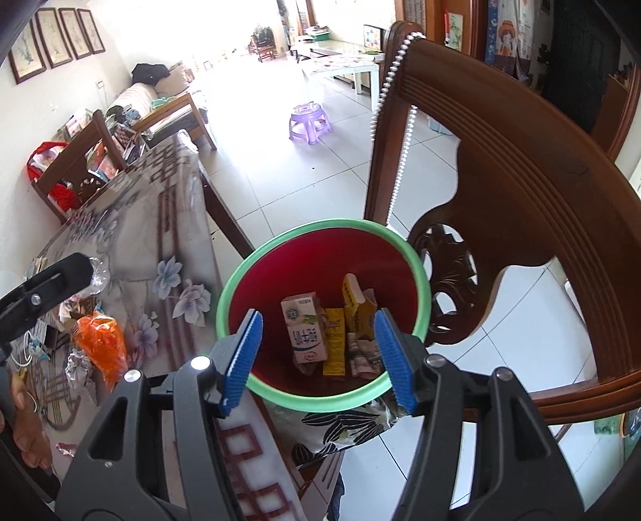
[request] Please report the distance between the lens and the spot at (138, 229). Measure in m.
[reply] 0.365 m.
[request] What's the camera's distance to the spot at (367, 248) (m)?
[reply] 0.341 m.
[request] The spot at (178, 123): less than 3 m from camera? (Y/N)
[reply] Y.
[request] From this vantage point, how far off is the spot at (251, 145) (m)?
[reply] 1.782 m.
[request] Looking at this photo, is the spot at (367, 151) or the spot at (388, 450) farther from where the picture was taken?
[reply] The spot at (367, 151).
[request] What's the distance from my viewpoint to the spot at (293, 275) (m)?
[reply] 0.383 m.
